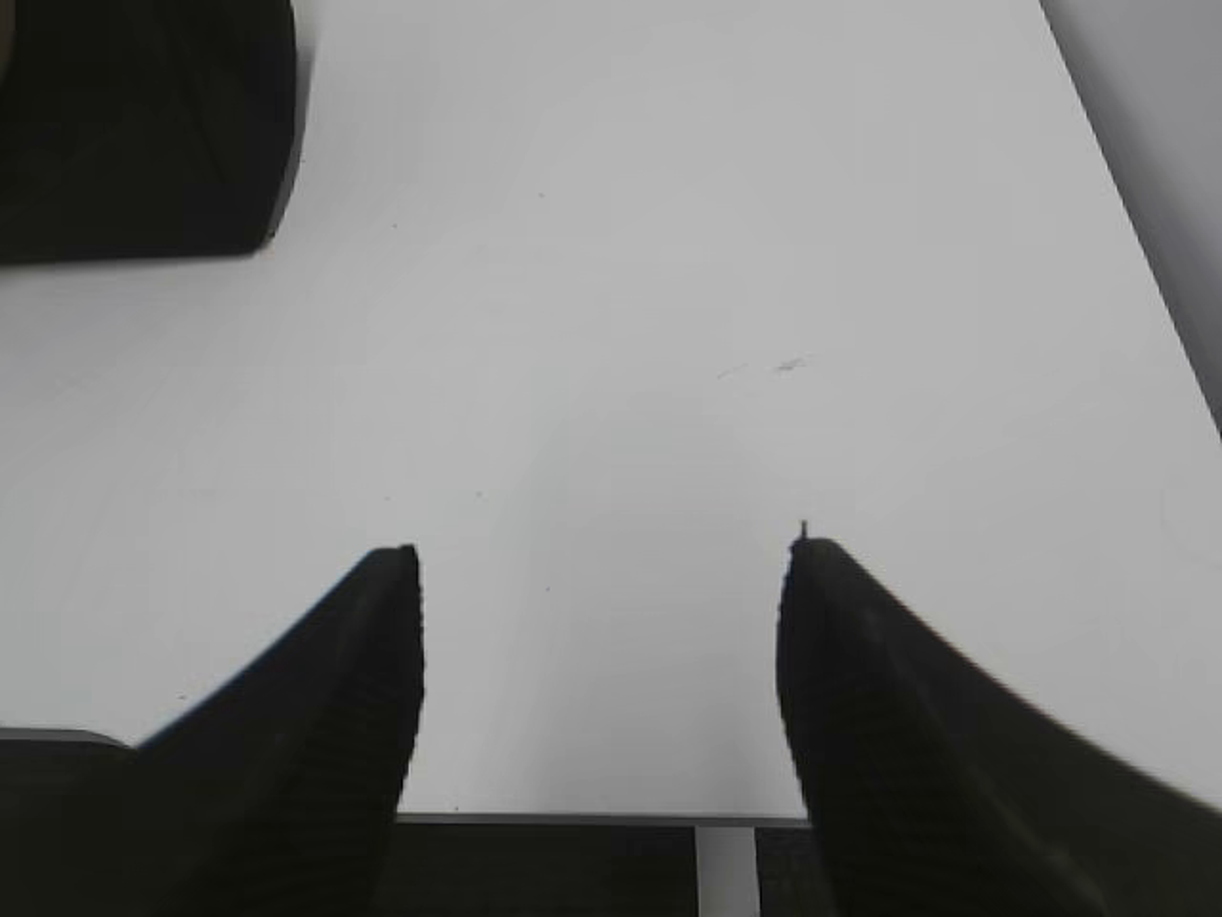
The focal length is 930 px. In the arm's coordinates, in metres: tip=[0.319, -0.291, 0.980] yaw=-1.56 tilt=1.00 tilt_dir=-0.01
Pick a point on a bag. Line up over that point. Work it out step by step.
Bag: at (134, 134)
Where the gripper would land: (576, 874)
Offset right in the image ≈ -0.181 m
Offset up in the image ≈ 0.268 m
Image right, in the arm's axes = (cos(yaw), sin(yaw)) = (cos(-1.56), sin(-1.56)) = (0.011, -1.000)
Image up, in the arm's axes = (-sin(yaw), cos(yaw)) = (1.000, 0.011)
Move = offset right * image right + offset up * image up = -0.181 * (0.011, -1.000) + 0.268 * (1.000, 0.011) = (0.266, 0.184) m
New position = tip + move = (0.319, -0.291) + (0.266, 0.184) = (0.585, -0.107) m
Length of the move = sqrt(0.266^2 + 0.184^2) = 0.323 m
Lined up to begin with (within 0.02 m)? 0.323 >= 0.02, so no
